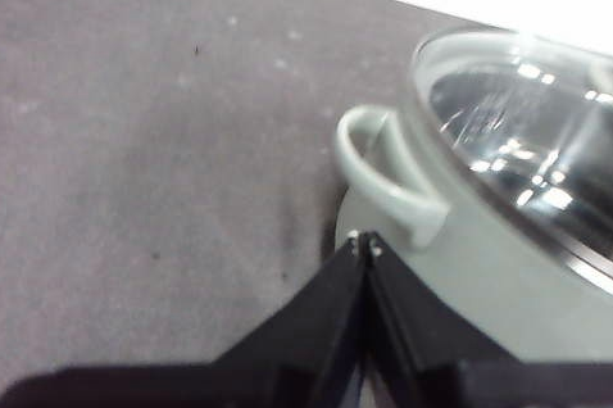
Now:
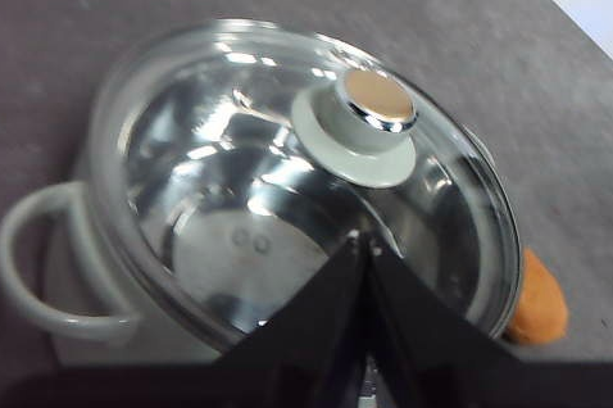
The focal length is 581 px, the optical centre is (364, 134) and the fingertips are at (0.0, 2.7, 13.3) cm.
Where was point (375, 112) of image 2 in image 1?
out of view
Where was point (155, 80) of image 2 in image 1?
[451, 67]
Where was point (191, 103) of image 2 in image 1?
[475, 102]
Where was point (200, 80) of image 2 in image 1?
[485, 83]
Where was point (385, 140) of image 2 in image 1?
out of view
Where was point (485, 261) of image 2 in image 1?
out of view
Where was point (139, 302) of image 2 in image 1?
[446, 191]
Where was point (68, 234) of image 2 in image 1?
[384, 147]
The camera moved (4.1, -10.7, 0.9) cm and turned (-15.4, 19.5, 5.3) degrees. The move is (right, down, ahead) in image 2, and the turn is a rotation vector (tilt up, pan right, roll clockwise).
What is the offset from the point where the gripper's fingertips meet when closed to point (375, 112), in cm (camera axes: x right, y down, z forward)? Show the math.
Match in image 1: out of view, so can't triangulate
Depth ≈ 27.2 cm
Right of the camera = (x − centre x) × depth / focal length = (375 − 364) × 27.2 / 581 = 0.5 cm
Down from the camera = (y − centre y) × depth / focal length = (112 − 134) × 27.2 / 581 = -1.0 cm
From the fingertips = (right, down, depth) − fingertips = (0.5, -1.0, 27.2) − (0.0, 2.7, 13.3) = (0.5, -3.7, 13.9) cm
Between the fingers? no
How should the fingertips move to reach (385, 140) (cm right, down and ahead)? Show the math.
Match in image 1: out of view, so can't triangulate
Depth ≈ 27.6 cm
Right of the camera = (x − centre x) × depth / focal length = (385 − 364) × 27.6 / 581 = 1.0 cm
Down from the camera = (y − centre y) × depth / focal length = (140 − 134) × 27.6 / 581 = 0.3 cm
From the fingertips = (right, down, depth) − fingertips = (1.0, 0.3, 27.6) − (0.0, 2.7, 13.3) = (1.0, -2.4, 14.3) cm
Between the fingers? no
